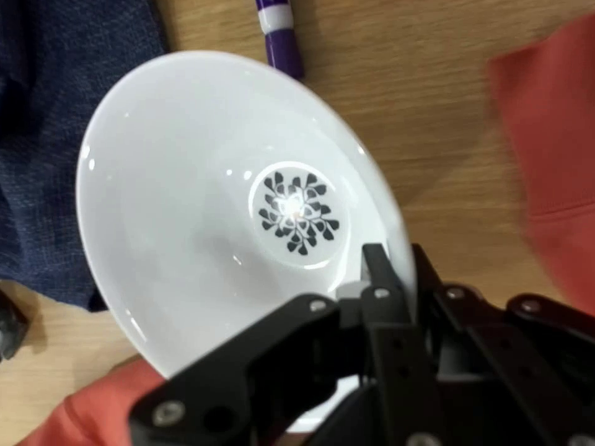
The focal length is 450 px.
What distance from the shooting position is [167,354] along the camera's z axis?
19.9cm

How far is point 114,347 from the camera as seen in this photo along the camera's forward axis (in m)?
0.316

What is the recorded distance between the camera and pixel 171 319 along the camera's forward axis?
0.680ft

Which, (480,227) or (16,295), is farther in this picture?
(16,295)

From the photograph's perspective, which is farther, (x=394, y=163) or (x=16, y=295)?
(x=16, y=295)

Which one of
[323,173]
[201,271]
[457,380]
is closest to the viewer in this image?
[457,380]

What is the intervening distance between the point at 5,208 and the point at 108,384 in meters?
0.128

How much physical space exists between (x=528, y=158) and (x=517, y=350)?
0.455 feet

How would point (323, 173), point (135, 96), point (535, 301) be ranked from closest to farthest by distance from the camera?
point (535, 301), point (135, 96), point (323, 173)

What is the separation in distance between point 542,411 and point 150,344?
0.163m

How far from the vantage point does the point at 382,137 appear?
0.754 ft

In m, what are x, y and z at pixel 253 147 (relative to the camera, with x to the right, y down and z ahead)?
(-0.019, -0.033, 0.197)

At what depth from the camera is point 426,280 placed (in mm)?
138

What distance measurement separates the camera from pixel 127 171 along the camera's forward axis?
191 mm

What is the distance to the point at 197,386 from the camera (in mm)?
91

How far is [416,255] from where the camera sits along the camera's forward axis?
0.506 ft

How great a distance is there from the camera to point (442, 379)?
9.6 centimetres

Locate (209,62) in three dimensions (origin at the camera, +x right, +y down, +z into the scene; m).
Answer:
(-0.030, -0.055, 0.156)

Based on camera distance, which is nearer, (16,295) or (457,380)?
(457,380)

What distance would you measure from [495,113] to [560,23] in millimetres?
45

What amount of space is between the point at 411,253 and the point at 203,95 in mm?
96

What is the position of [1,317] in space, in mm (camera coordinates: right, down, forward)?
(-211, 67, 329)

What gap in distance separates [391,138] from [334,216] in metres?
0.057
